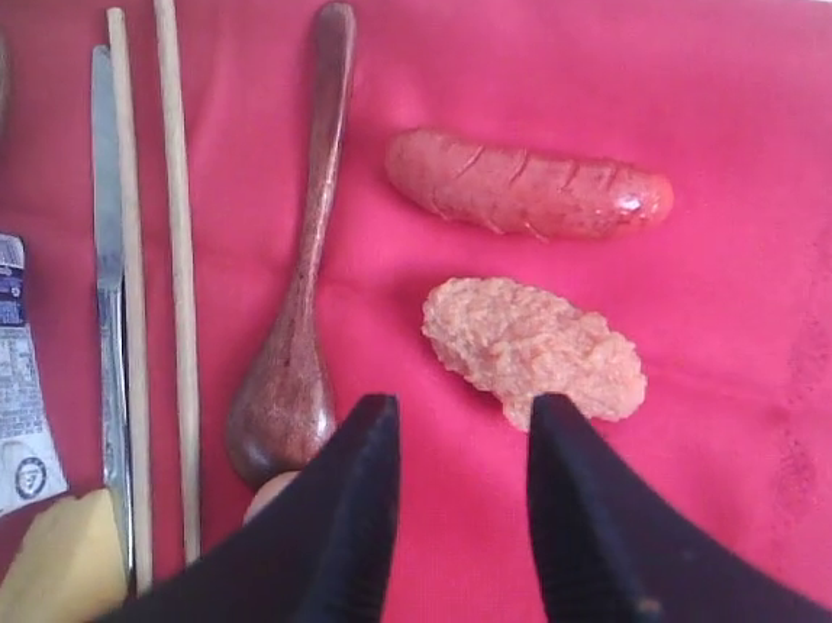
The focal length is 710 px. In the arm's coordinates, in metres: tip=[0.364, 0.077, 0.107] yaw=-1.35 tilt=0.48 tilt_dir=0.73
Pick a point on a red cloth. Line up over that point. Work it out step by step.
Red cloth: at (771, 304)
Going straight down, the gripper lands at: (538, 379)
Offset right in the image ≈ 0.069 m
Offset up in the image ≈ 0.024 m
Image right, in the arm's axes = (cos(yaw), sin(yaw)) = (cos(-1.35), sin(-1.35)) = (0.219, -0.976)
Image up, in the arm's axes = (-sin(yaw), cos(yaw)) = (0.976, 0.219)
Move = offset right × image right + offset up × image up = 0.069 × (0.219, -0.976) + 0.024 × (0.976, 0.219) = (0.039, -0.062) m
Goal = tip + move = (0.364, 0.077) + (0.039, -0.062) = (0.403, 0.015) m
Distance to move = √(0.039² + (-0.062)²) = 0.073 m
Lined up to begin with (within 0.02 m)? 0.073 ≥ 0.02, so no
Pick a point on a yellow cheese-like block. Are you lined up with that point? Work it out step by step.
Yellow cheese-like block: at (65, 578)
Going straight down, the gripper lands at: (538, 379)
Offset right in the image ≈ -0.154 m
Offset up in the image ≈ -0.072 m
Image right, in the arm's axes = (cos(yaw), sin(yaw)) = (cos(-1.35), sin(-1.35)) = (0.219, -0.976)
Image up, in the arm's axes = (-sin(yaw), cos(yaw)) = (0.976, 0.219)
Move = offset right × image right + offset up × image up = -0.154 × (0.219, -0.976) + (-0.072) × (0.976, 0.219) = (-0.104, 0.135) m
Goal = tip + move = (0.364, 0.077) + (-0.104, 0.135) = (0.260, 0.212) m
Distance to move = √((-0.104)² + 0.135²) = 0.170 m
Lined up (within 0.02 m)? 0.170 ≥ 0.02, so no
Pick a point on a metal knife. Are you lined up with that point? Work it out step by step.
Metal knife: at (107, 189)
Going straight down, the gripper lands at: (538, 379)
Offset right in the image ≈ -0.174 m
Offset up in the image ≈ 0.063 m
Image right, in the arm's axes = (cos(yaw), sin(yaw)) = (cos(-1.35), sin(-1.35)) = (0.219, -0.976)
Image up, in the arm's axes = (-sin(yaw), cos(yaw)) = (0.976, 0.219)
Move = offset right × image right + offset up × image up = -0.174 × (0.219, -0.976) + 0.063 × (0.976, 0.219) = (0.023, 0.184) m
Goal = tip + move = (0.364, 0.077) + (0.023, 0.184) = (0.387, 0.261) m
Distance to move = √(0.023² + 0.184²) = 0.185 m
Lined up (within 0.02 m)? 0.185 ≥ 0.02, so no
